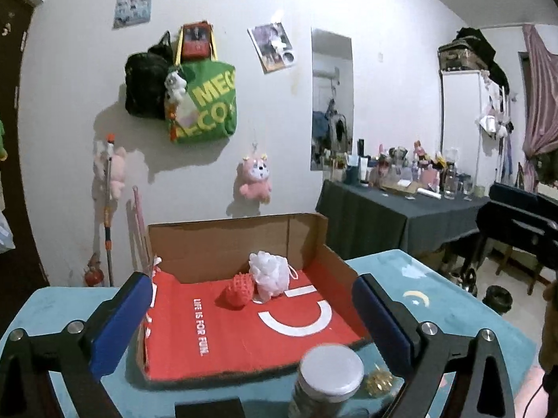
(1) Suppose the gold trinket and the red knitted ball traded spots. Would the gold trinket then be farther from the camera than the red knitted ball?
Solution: yes
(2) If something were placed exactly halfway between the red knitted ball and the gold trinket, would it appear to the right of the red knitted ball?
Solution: yes
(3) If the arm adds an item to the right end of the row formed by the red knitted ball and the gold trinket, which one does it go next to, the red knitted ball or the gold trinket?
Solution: the gold trinket
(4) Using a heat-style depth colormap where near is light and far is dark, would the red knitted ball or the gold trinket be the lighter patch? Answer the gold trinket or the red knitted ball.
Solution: the gold trinket
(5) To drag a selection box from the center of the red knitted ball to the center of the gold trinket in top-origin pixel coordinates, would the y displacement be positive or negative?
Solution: positive
